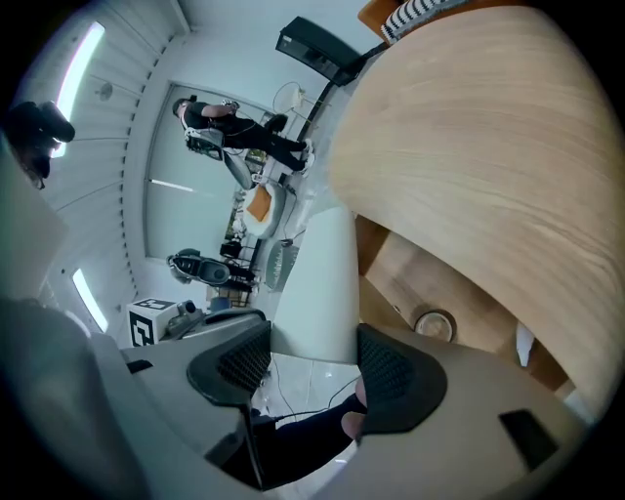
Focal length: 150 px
Question: Report the depth value at the surface at [425, 316].
Answer: Approximately 0.16m.

Question: Give the depth of the surface at [215, 242] relative to the camera.
Answer: About 2.70m from the camera.

Question: Along the viewing direction, how far away is the surface at [270, 219]?
Answer: I'd say 2.01m.

Question: Given the surface at [426, 211] and the surface at [211, 218], return the one farther from the camera.
Answer: the surface at [211, 218]

Question: I need to know if the surface at [207, 225] is closer than 2m to the camera.
Answer: no

Question: Give me the range from the camera to the surface at [348, 282].
Answer: The camera is 0.10m from the surface at [348, 282].

